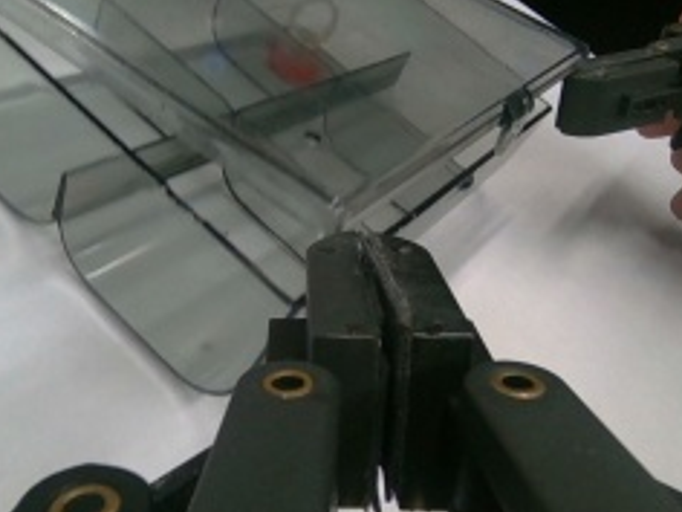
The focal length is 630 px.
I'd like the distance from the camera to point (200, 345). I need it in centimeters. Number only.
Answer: 13.8
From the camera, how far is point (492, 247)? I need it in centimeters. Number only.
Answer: 25.2
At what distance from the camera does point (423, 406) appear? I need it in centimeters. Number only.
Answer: 7.8
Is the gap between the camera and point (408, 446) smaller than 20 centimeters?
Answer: yep
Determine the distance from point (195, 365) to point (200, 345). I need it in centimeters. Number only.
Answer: 0.8
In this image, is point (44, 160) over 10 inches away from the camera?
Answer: nope
